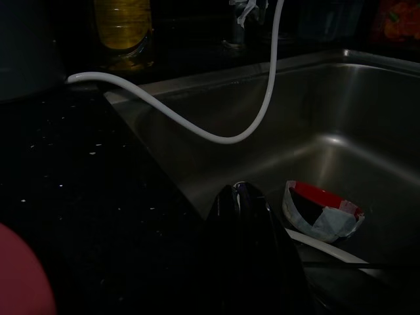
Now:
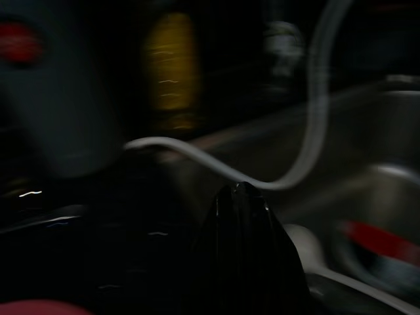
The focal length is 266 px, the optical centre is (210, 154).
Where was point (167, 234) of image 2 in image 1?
[109, 161]
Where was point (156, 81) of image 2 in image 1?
[102, 11]
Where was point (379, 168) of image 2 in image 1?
[320, 137]
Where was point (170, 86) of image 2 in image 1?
[119, 20]
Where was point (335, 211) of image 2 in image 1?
[281, 175]
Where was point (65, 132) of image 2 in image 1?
out of view
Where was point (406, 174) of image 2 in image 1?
[344, 143]
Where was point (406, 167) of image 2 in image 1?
[344, 138]
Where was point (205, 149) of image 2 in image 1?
[155, 95]
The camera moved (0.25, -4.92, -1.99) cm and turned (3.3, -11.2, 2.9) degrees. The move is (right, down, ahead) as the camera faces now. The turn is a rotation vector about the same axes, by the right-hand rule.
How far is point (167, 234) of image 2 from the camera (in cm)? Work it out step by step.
In image 1: (109, 161)
Lens distortion: small
Without the rotation = (109, 161) rotated by (-3.3, 11.2, -2.9) degrees = (166, 179)
Shift in y = 179 − 234 = -55 px
Pixels from centre = 179 − 154 = 25 px
Depth = (focal length × move down − pixels from centre × move ahead) / shift = (266 × (-4.92) − 25 × (-1.99)) / (-55) = (-1308.72 − (-49.75)) / (-55) = -1258.97 / (-55) = 22.9 cm
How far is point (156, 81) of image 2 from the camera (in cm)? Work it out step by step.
In image 1: (102, 11)
Lens distortion: small
Without the rotation = (102, 11) rotated by (-3.3, 11.2, -2.9) degrees = (155, 42)
Shift in y = 42 − 81 = -39 px
Pixels from centre = 42 − 154 = -112 px
Depth = (focal length × move down − pixels from centre × move ahead) / shift = (266 × (-4.92) − (-112) × (-1.99)) / (-39) = (-1308.72 − 222.88) / (-39) = -1531.6 / (-39) = 39.3 cm
